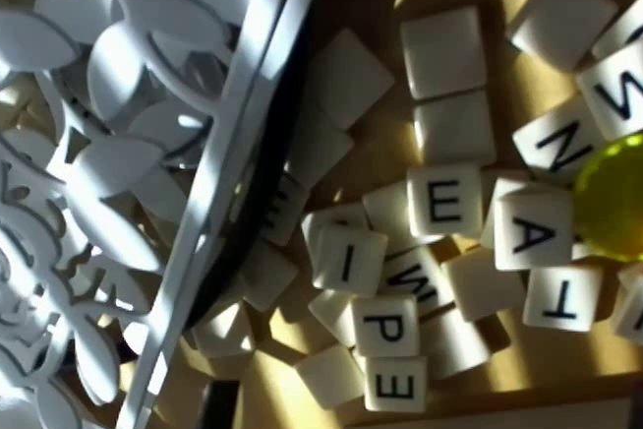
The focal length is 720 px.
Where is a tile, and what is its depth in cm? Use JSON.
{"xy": [445, 69], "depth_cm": 18.0}
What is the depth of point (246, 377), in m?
0.242
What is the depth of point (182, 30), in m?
0.143
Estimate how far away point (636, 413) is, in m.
0.157
